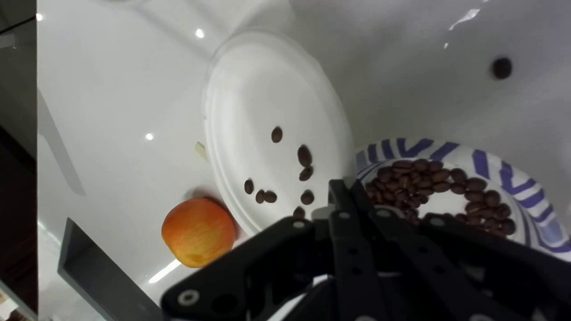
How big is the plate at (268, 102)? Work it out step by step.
Physical size ≈ 11.3 cm
Edges: (247, 32), (297, 208)
Size in the image = √((297 - 247)² + (208 - 32)²) = 183 px
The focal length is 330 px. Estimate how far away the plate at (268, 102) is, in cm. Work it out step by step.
Distance from the camera = focal length · physical size / size in the image = 330 · 11.3 / 183 = 20.4 cm
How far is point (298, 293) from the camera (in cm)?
11.9
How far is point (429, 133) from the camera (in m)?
0.202
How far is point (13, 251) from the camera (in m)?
2.634
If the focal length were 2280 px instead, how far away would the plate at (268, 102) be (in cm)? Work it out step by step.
Distance from the camera = focal length · physical size / size in the image = 2280 · 11.3 / 183 = 140.8 cm
